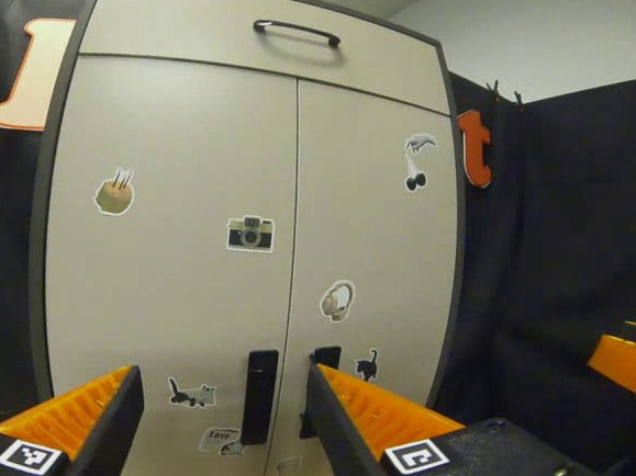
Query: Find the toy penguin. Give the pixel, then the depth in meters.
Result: Toy penguin not visible
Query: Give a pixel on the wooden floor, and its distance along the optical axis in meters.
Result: No wooden floor visible
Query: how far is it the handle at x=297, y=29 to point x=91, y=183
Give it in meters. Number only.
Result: 0.320
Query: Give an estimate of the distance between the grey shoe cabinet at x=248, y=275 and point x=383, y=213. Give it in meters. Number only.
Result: 0.178
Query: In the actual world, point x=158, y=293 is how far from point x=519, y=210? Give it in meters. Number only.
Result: 1.285
